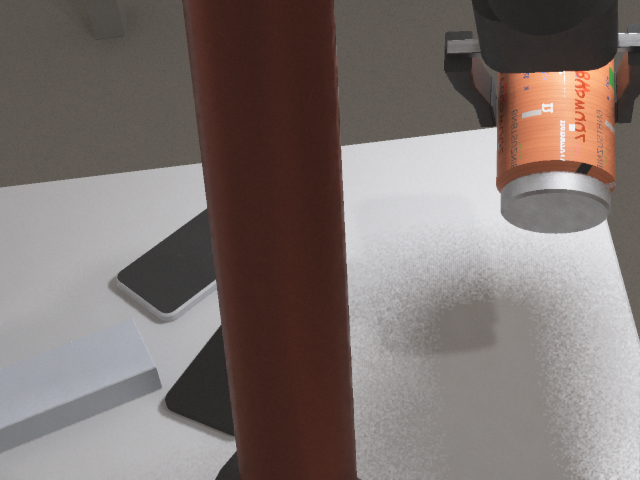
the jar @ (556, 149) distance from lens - 93 centimetres
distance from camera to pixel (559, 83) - 94 centimetres
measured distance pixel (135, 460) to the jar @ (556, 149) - 37 centimetres
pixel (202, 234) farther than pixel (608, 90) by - 25 centimetres
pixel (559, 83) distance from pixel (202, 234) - 37 centimetres
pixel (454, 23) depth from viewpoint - 264 centimetres
